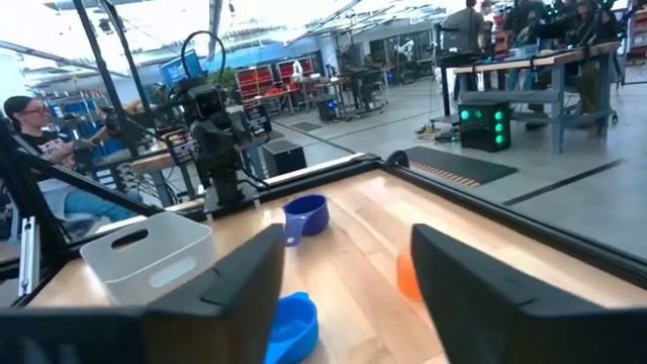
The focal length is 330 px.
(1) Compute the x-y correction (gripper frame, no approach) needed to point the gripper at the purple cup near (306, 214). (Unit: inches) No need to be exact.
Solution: left: 1 and down: 7
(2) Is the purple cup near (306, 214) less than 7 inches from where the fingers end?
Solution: no
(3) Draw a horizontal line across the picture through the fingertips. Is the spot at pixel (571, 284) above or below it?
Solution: below
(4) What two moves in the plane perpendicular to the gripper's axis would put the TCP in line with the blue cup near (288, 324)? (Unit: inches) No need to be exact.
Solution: left: 2 and down: 8
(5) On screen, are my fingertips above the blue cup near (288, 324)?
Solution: yes
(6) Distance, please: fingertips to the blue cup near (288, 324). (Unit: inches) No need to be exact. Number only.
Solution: 11
